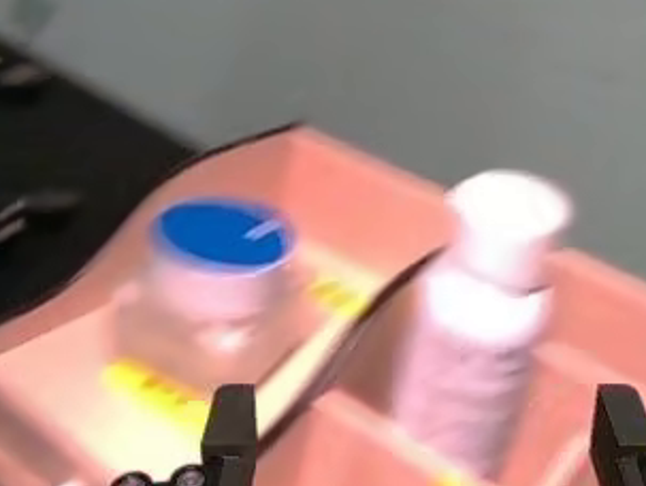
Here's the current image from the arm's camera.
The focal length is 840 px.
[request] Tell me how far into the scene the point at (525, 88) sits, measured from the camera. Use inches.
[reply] Along the camera's viewing axis, the point at (525, 88) is 20.0 in out.
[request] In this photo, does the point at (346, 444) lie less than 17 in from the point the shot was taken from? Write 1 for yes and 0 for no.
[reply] 1
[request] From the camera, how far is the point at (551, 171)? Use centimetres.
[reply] The point at (551, 171) is at a depth of 51.4 cm.
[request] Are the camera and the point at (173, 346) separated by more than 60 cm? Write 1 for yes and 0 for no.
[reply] 0
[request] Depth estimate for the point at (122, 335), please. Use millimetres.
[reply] The range from the camera to the point at (122, 335) is 345 mm.
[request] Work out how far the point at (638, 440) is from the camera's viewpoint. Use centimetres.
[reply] The distance between the lens and the point at (638, 440) is 14.8 cm.
